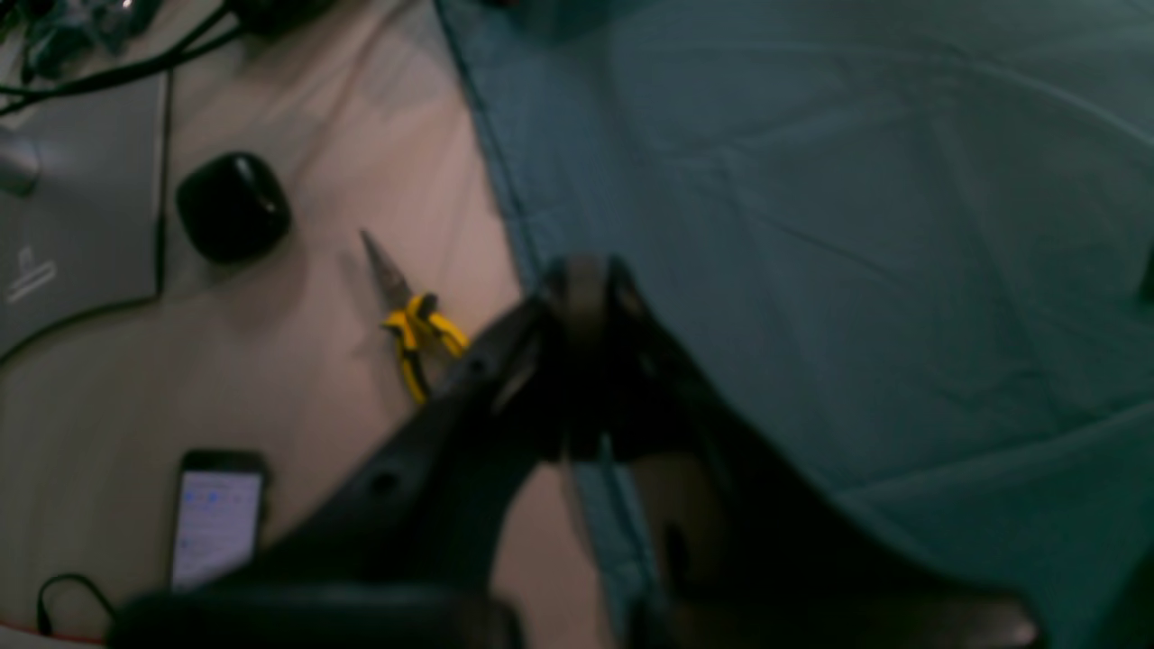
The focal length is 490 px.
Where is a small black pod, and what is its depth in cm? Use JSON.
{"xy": [233, 206], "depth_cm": 37.5}
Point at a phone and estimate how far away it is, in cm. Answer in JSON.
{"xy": [217, 515], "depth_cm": 38.0}
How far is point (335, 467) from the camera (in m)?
0.377
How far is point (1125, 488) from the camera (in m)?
0.293
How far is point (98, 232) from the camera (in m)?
0.422
